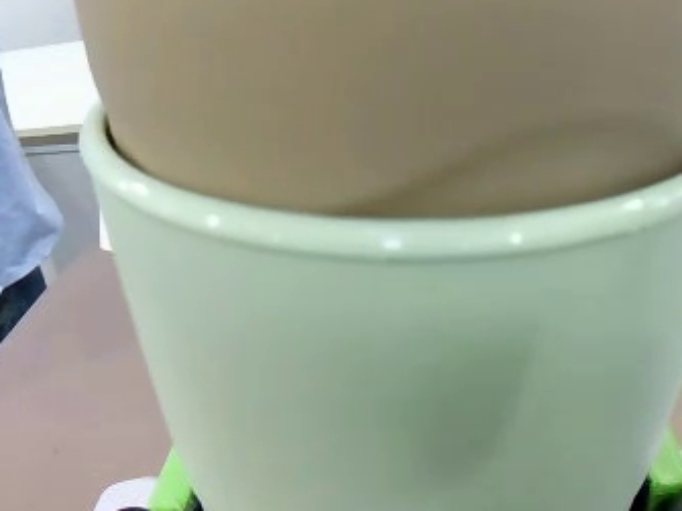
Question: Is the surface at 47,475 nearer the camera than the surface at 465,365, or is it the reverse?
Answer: surface at 465,365

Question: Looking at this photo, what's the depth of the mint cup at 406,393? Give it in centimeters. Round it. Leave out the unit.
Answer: 7

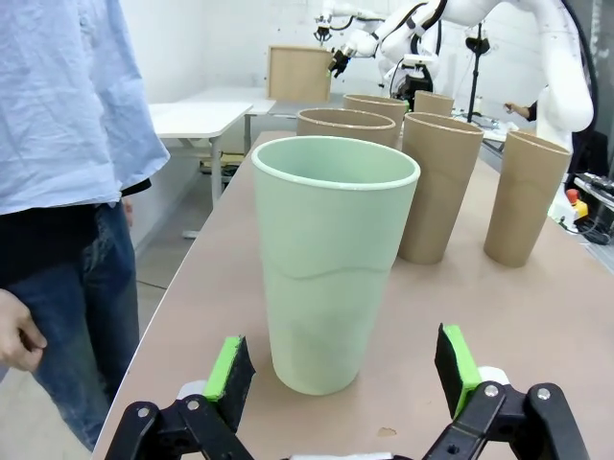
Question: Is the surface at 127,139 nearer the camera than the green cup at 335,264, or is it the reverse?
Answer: green cup at 335,264

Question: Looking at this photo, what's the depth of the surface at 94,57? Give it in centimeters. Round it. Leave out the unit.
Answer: 36

